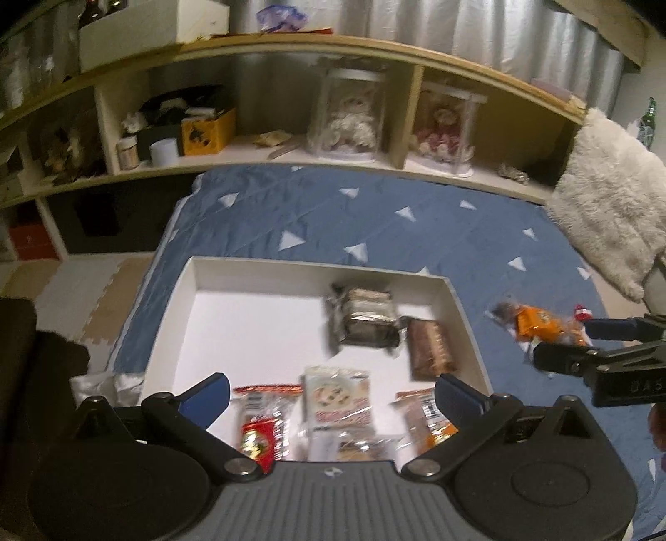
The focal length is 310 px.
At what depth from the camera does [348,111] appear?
57.6 cm

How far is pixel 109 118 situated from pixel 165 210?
0.292 m

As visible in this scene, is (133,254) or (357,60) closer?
(357,60)

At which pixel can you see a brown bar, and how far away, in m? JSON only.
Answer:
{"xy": [431, 350], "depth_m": 0.338}

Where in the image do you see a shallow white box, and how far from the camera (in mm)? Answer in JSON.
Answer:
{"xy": [249, 333], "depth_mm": 332}

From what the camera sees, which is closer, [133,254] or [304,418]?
[304,418]

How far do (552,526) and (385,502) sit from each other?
0.110 ft

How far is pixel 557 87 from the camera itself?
0.490 metres

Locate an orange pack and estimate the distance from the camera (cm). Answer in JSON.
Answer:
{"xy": [537, 325], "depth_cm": 37.4}

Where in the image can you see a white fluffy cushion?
(612, 200)

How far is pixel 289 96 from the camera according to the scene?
2.374 feet

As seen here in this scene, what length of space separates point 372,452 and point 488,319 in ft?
0.896

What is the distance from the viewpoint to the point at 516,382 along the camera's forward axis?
338mm

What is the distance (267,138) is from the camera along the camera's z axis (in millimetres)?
656

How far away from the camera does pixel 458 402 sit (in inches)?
4.27

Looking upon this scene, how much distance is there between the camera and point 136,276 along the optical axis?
706 millimetres

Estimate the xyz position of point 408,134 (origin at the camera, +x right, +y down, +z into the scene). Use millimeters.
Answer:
(159, -358, 571)

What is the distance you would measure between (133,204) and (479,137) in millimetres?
1009

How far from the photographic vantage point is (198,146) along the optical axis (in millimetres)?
617

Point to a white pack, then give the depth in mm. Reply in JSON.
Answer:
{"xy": [337, 398], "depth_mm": 282}

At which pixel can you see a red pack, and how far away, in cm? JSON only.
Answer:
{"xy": [262, 429], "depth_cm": 23.5}

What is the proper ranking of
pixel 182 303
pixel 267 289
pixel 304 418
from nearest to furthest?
pixel 304 418
pixel 182 303
pixel 267 289

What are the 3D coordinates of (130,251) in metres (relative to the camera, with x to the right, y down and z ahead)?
(-0.592, -0.155, 0.763)
